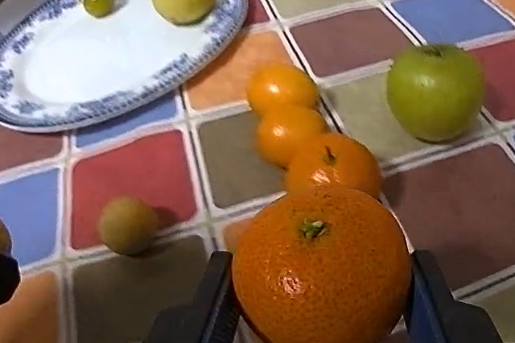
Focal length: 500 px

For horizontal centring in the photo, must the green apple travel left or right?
Left
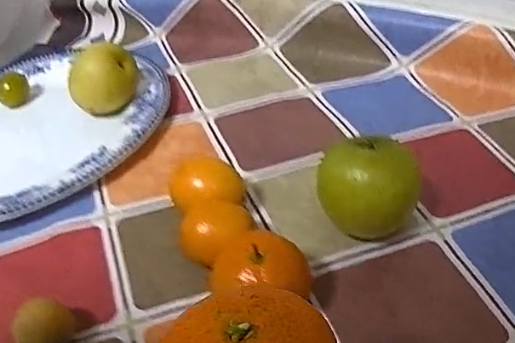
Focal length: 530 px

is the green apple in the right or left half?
Right
